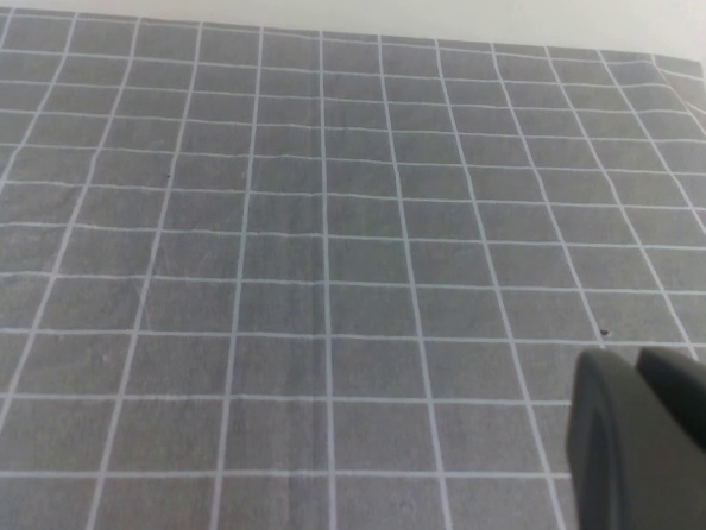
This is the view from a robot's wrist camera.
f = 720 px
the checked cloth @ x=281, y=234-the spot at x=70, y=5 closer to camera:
The checked cloth @ x=281, y=234
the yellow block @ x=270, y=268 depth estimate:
Yellow block not found
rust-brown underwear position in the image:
No rust-brown underwear in this image
